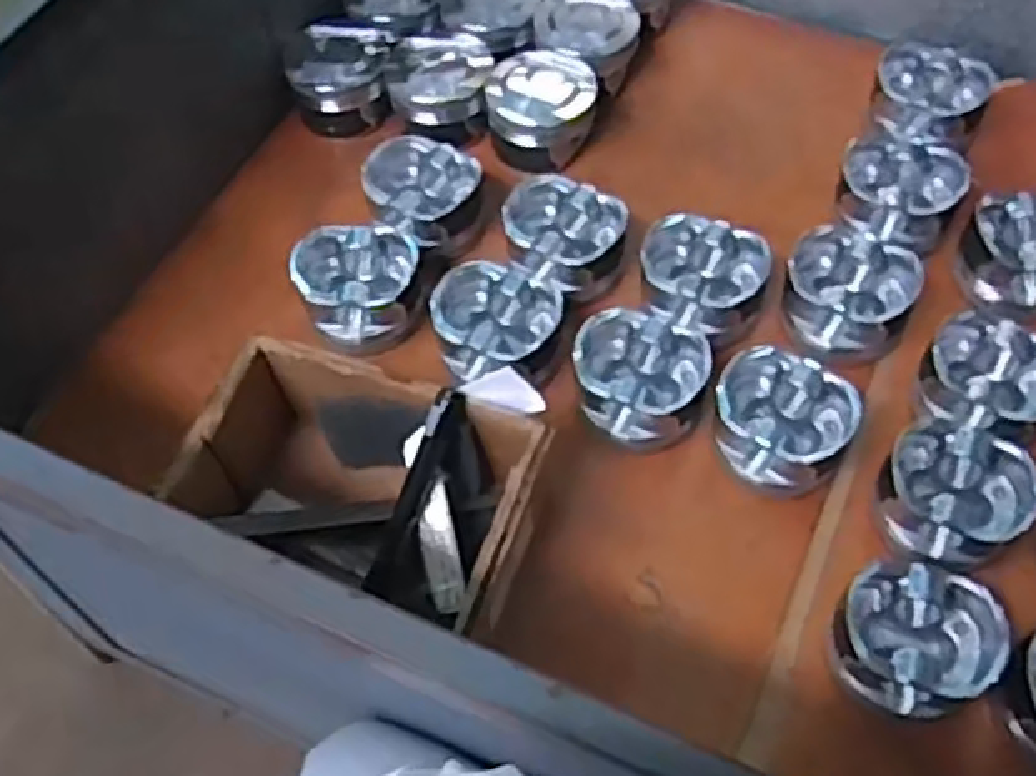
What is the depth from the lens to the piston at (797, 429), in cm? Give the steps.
Opposite edges: (781, 347), (781, 495)
Actual size across the view ≈ 9.3 cm
Size in the image = 495 - 347 = 148 px
Focal length ≈ 1050 px
Distance = focal length · actual size / size in the image = 1050 · 9.3 / 148 = 66.0 cm
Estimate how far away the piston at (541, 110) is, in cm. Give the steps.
Opposite edges: (541, 49), (541, 172)
Actual size across the view ≈ 9.6 cm
Size in the image = 172 - 49 = 123 px
Distance = focal length · actual size / size in the image = 1050 · 9.6 / 123 = 82.0 cm
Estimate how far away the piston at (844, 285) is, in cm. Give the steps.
Opposite edges: (876, 237), (817, 356)
Actual size across the view ≈ 9.0 cm
Size in the image = √((876 - 817)² + (356 - 237)²) = 133 px
Distance = focal length · actual size / size in the image = 1050 · 9.0 / 133 = 71.1 cm
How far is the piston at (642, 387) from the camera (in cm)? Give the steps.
Opposite edges: (571, 367), (713, 367)
Actual size across the view ≈ 9.3 cm
Size in the image = 713 - 571 = 142 px
Distance = focal length · actual size / size in the image = 1050 · 9.3 / 142 = 68.8 cm
